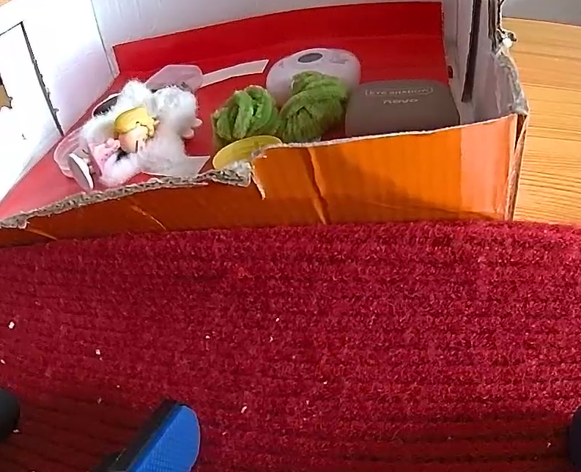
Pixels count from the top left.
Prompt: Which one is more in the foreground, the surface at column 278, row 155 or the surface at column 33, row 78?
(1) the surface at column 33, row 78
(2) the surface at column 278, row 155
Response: (2) the surface at column 278, row 155

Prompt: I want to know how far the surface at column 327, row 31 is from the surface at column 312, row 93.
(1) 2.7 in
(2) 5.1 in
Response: (2) 5.1 in

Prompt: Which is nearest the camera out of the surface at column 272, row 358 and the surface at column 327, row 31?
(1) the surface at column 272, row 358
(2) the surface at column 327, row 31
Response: (1) the surface at column 272, row 358

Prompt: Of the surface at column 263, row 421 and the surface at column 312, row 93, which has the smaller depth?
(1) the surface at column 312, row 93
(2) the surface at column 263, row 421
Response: (2) the surface at column 263, row 421

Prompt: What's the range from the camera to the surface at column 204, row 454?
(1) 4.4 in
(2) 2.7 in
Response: (1) 4.4 in

